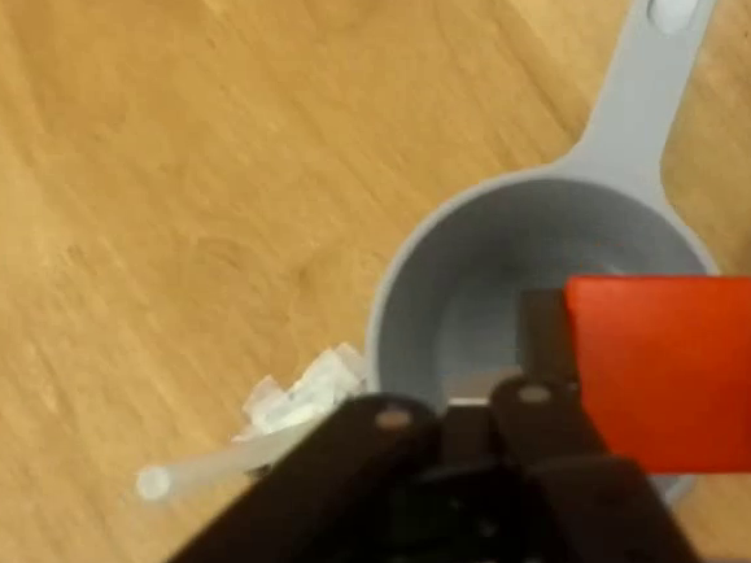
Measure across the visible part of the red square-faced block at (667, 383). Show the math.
Physical span ≈ 3.3 cm
Endpoints: (665, 277), (670, 472)
Apparent span = √((670 − 665)² + (472 − 277)²) = 195 px
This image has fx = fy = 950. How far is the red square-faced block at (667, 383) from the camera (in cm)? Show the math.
Distance from the camera = focal length × physical span / apparent span = 950 × 3.3 / 195 = 16.1 cm
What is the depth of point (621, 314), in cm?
16.1
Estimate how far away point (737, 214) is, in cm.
27.7
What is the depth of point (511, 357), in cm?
27.6
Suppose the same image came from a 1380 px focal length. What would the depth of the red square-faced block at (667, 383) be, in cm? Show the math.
Distance from the camera = focal length × physical span / apparent span = 1380 × 3.3 / 195 = 23.4 cm
